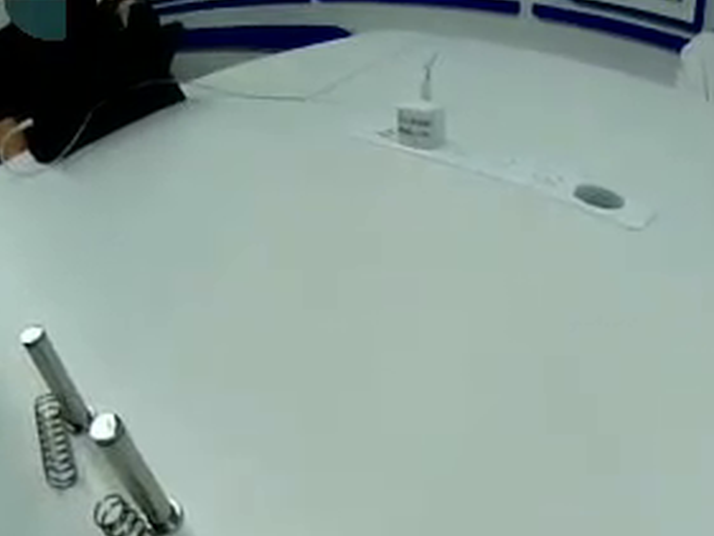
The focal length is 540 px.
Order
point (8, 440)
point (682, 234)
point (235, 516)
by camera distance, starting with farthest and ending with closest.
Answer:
point (682, 234) → point (8, 440) → point (235, 516)

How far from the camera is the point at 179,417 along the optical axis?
0.227m

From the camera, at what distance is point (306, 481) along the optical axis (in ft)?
0.642

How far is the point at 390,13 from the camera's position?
2.426m

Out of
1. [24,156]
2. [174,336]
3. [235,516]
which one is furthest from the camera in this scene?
[24,156]

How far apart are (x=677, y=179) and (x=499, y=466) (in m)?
0.378

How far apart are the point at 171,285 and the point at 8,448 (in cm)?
14.0

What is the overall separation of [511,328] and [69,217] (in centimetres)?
38.2

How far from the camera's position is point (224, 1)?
3.134 meters

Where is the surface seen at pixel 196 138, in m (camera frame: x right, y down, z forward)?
(-0.172, -0.145, 0.556)

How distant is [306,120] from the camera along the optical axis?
0.570 meters

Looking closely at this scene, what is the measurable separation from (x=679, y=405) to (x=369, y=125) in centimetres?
41.1

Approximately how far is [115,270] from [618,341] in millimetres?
315

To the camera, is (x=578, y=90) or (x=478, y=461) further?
(x=578, y=90)

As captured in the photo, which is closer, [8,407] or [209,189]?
[8,407]

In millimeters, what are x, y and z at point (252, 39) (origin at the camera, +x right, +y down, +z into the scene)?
(-653, -1462, 3135)

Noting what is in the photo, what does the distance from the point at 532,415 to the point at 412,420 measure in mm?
52

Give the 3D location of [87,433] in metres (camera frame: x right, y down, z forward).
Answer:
(-0.129, 0.072, 0.222)

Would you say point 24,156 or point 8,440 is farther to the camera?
point 24,156

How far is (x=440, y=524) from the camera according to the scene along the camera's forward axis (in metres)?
0.176

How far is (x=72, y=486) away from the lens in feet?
0.647

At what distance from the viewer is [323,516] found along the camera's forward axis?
0.181 meters

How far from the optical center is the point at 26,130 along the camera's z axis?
562 millimetres
